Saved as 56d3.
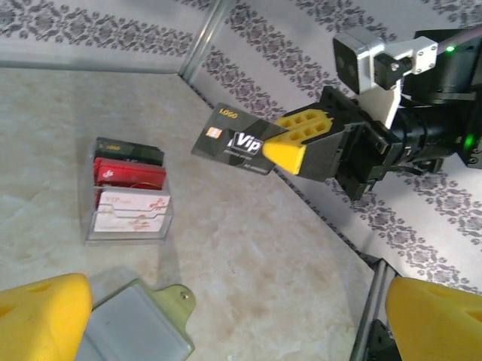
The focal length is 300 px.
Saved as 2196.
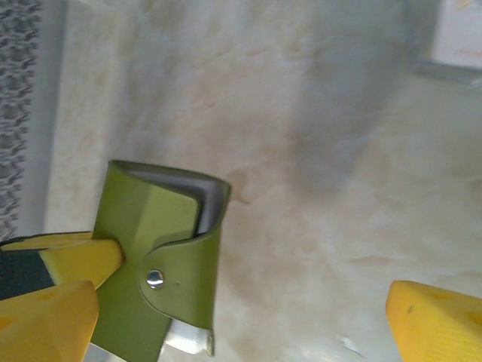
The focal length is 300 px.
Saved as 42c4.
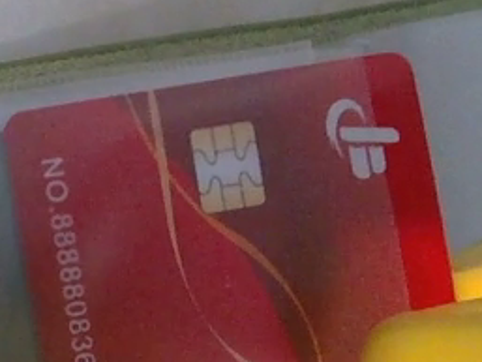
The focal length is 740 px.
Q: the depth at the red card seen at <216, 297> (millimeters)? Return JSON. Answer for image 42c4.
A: {"estimate_mm": 94}
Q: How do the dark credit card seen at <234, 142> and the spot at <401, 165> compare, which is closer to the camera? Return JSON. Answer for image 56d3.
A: {"estimate": "dark credit card seen at <234, 142>"}
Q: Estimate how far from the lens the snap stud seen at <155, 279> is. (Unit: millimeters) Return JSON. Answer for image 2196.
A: {"estimate_mm": 160}
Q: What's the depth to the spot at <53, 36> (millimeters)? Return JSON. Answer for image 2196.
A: {"estimate_mm": 643}
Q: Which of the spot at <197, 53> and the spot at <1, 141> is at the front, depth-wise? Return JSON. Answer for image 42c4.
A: {"estimate": "spot at <1, 141>"}
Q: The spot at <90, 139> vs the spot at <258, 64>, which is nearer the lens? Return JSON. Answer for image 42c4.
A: {"estimate": "spot at <90, 139>"}
